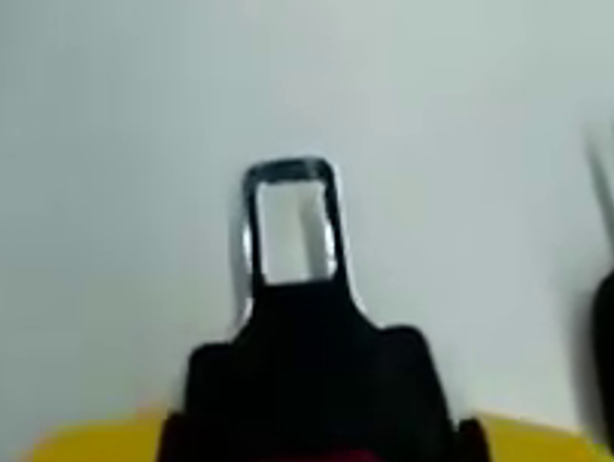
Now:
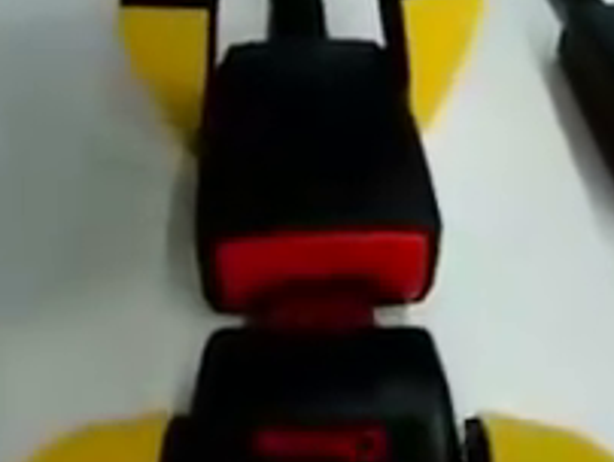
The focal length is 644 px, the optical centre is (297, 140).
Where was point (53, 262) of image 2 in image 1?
out of view
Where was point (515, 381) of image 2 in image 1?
out of view
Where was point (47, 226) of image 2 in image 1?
out of view
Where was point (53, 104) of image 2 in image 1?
out of view
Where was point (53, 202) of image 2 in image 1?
out of view
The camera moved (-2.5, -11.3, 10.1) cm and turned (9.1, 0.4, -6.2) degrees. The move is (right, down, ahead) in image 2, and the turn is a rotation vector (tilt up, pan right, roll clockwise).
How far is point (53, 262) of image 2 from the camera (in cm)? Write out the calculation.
In image 1: out of view, so can't triangulate
Depth by eye ≈ 15.1 cm
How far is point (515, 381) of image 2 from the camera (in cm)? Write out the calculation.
In image 1: out of view, so can't triangulate
Depth by eye ≈ 13.4 cm
